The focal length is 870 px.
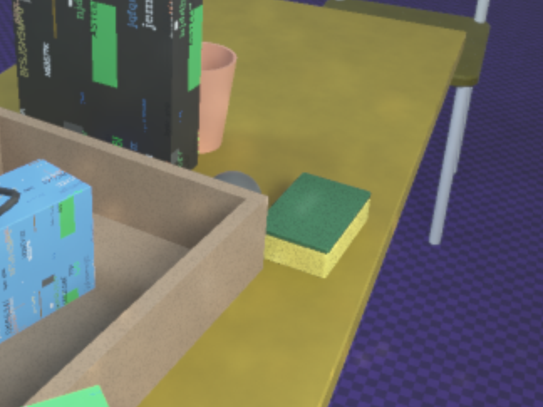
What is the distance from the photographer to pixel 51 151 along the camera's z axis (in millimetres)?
812

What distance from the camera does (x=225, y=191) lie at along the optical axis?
73.4cm

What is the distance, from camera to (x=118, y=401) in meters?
0.60

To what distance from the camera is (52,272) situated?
67.9cm

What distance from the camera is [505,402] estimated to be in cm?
173.8

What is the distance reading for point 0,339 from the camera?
0.66 meters

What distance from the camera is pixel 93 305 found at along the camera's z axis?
27.93 inches

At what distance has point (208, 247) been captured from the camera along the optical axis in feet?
2.18

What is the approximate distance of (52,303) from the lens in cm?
69.4
